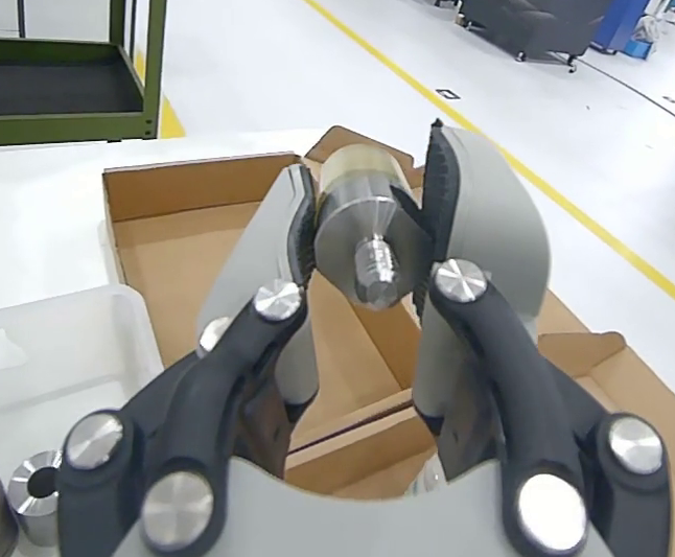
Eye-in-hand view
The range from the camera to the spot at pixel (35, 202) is 0.55 meters.
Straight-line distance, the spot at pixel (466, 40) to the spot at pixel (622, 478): 3.92 meters.
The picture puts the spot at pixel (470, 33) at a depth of 3.61 meters.
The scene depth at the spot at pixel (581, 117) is 2.85 meters.
